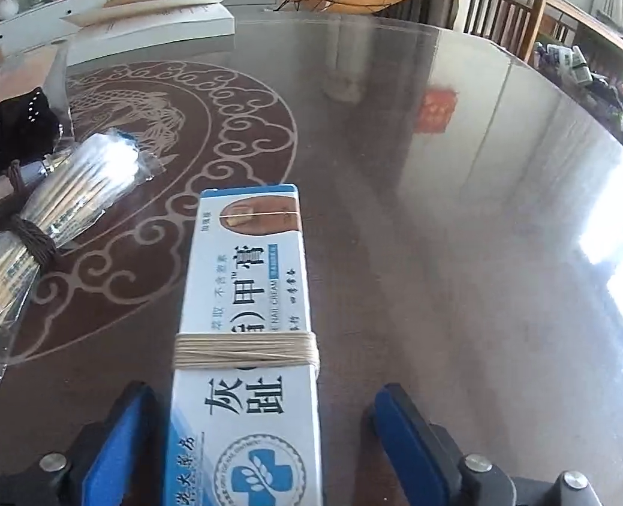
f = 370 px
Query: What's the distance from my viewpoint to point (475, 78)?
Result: about 37.9 centimetres
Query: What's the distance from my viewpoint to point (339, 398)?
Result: about 12.5 centimetres
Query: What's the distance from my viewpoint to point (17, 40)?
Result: about 180.6 centimetres
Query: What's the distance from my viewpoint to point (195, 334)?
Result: about 10.7 centimetres
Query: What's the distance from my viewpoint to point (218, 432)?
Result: about 8.7 centimetres
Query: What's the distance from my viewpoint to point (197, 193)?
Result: about 18.7 centimetres
